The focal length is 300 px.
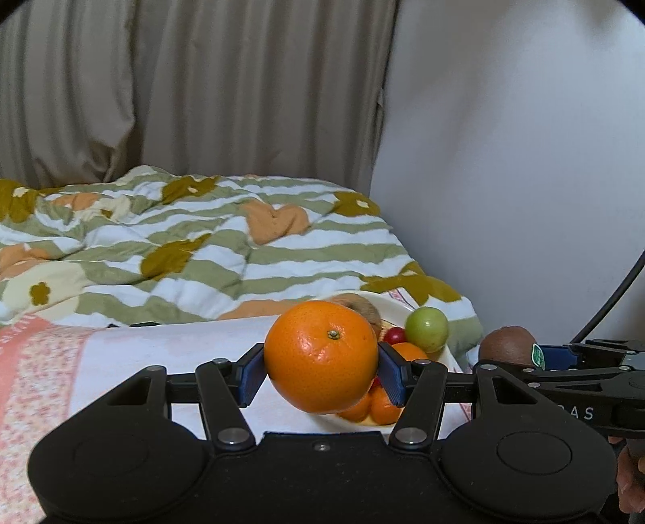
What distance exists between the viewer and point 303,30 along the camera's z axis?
0.94 m

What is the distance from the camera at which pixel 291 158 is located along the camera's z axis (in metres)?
1.36

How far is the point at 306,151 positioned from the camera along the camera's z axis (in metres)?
1.37

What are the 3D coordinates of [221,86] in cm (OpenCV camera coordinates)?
(-43.1, -83.5, 103.9)

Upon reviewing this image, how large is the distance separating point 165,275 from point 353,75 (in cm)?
116.0

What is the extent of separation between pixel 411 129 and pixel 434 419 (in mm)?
1192

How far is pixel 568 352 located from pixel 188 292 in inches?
24.73

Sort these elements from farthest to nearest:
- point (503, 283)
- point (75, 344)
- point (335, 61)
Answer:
point (335, 61) → point (503, 283) → point (75, 344)

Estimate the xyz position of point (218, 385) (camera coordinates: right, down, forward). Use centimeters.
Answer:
(-3.4, 3.3, 8.9)

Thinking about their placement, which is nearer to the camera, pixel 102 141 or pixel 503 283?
pixel 503 283

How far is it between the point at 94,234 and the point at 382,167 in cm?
117.6

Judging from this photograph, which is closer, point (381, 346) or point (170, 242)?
point (381, 346)

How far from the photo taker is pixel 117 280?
0.62 meters

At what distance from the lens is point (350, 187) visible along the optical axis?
1485 millimetres

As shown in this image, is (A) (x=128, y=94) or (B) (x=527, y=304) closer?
(B) (x=527, y=304)

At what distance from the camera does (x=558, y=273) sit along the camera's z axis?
21.86 inches

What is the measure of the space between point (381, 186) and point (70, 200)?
1.29 metres

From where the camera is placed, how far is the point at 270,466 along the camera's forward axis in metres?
0.05

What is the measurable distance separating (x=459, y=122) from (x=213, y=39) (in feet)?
3.33

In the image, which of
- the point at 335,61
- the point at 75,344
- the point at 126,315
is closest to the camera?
the point at 75,344

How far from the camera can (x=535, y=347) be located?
167 millimetres

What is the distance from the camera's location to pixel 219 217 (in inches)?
35.06

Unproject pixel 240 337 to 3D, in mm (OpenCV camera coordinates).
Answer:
(-100, 67, 352)
